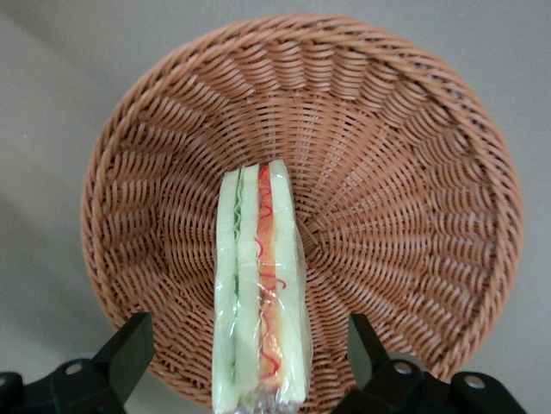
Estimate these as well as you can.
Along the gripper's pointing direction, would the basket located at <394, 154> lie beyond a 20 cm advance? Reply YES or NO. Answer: NO
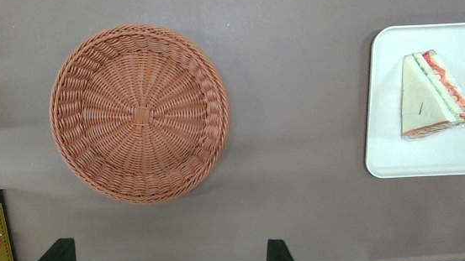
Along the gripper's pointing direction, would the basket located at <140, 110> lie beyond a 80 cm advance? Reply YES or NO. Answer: NO
